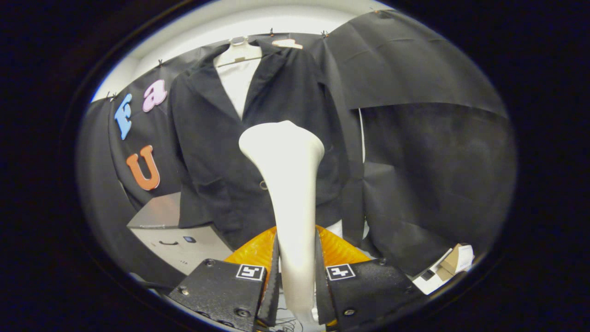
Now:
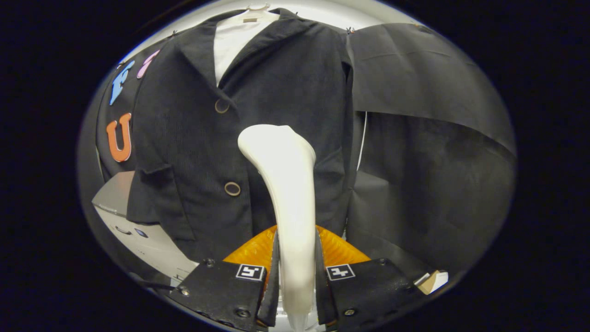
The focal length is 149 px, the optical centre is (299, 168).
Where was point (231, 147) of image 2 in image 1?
hidden
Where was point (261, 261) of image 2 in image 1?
on the gripper
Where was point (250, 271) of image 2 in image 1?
on the gripper
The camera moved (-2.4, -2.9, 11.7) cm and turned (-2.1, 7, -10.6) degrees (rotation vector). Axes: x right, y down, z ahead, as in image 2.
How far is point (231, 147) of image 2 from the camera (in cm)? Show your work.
In image 1: hidden, so can't triangulate
Depth by eye ≈ 18.5 cm
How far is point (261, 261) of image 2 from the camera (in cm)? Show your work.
In image 1: it moves with the camera, so can't triangulate
Depth by eye ≈ 7.5 cm
